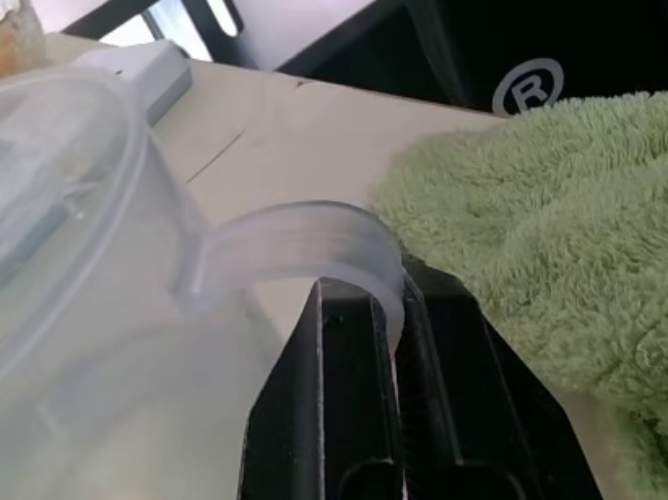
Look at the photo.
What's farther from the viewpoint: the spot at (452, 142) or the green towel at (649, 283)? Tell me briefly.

The spot at (452, 142), it's more distant.

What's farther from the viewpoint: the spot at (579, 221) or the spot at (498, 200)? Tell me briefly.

The spot at (498, 200), it's more distant.

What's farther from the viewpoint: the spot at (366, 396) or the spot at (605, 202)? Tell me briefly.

The spot at (605, 202), it's more distant.

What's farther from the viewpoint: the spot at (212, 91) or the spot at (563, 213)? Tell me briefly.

The spot at (212, 91), it's more distant.

